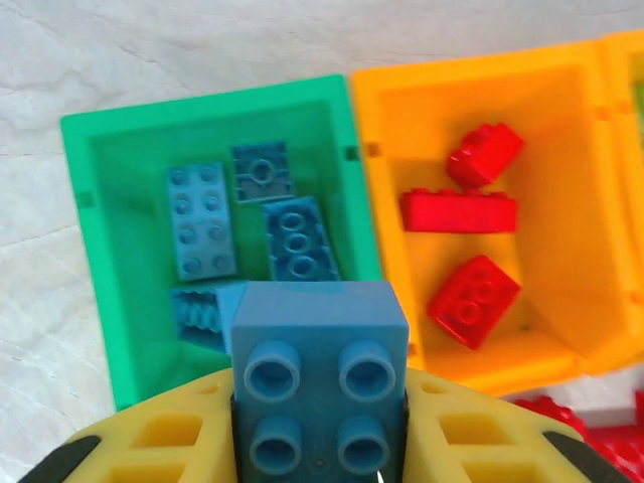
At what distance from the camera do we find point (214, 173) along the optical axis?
0.22m

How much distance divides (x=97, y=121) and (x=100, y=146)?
1.3 centimetres

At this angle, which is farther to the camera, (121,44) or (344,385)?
(121,44)

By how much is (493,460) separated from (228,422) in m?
0.04

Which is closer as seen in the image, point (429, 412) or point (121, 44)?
point (429, 412)

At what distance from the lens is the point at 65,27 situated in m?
0.23

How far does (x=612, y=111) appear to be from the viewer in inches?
7.09

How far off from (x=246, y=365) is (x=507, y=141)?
0.21 m

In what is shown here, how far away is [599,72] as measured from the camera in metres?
0.18

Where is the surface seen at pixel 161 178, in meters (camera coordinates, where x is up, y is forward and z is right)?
(0.038, 0.233, -0.091)

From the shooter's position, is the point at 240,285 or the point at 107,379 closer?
the point at 240,285

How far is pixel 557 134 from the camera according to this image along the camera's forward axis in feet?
0.66

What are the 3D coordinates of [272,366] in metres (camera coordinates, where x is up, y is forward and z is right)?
(-0.021, 0.068, -0.008)

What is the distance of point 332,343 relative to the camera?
0.221 feet

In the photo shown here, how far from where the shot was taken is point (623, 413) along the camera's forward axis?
0.27m

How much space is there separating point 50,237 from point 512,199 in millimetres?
269

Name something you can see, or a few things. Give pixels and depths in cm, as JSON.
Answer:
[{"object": "green bin", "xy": [201, 101], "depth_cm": 16.2}, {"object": "blue two-by-two brick", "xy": [320, 342], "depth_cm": 6.7}]

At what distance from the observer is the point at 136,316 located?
0.18 meters
